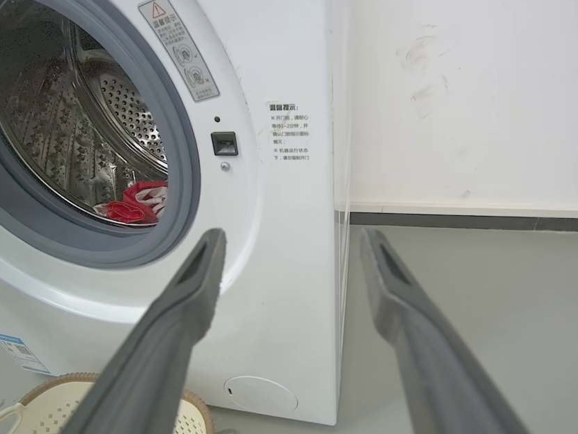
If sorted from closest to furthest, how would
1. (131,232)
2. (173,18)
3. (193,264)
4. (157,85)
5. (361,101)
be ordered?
(193,264) < (173,18) < (157,85) < (131,232) < (361,101)

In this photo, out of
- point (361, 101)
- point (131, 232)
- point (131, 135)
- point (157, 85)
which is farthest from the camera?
point (361, 101)

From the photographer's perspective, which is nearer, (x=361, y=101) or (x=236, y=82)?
(x=236, y=82)

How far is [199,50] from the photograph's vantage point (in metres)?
0.268

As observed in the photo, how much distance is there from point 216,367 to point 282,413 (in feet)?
0.456

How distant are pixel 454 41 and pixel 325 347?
2.253 feet

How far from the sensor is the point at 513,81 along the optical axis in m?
0.729

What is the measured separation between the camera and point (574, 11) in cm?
63.6

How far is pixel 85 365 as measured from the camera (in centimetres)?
56.9

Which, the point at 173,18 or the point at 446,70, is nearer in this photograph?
the point at 173,18

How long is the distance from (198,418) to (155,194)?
36.1cm

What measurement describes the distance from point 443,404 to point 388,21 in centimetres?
82.2

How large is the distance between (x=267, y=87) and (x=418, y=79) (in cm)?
64.2

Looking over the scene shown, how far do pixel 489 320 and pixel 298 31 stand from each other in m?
0.701

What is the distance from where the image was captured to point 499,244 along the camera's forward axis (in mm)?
875

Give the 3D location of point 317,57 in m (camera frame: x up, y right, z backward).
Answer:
(0.112, 0.020, -0.237)

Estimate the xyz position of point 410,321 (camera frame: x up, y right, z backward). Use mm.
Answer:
(-24, 28, -77)

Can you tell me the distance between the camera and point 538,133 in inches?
30.42

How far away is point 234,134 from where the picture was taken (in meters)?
0.301

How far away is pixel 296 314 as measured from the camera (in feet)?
1.276

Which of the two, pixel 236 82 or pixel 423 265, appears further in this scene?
pixel 423 265

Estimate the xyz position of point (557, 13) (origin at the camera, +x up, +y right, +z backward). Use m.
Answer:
(0.402, 0.530, -0.644)

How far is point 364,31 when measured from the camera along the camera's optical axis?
741 millimetres
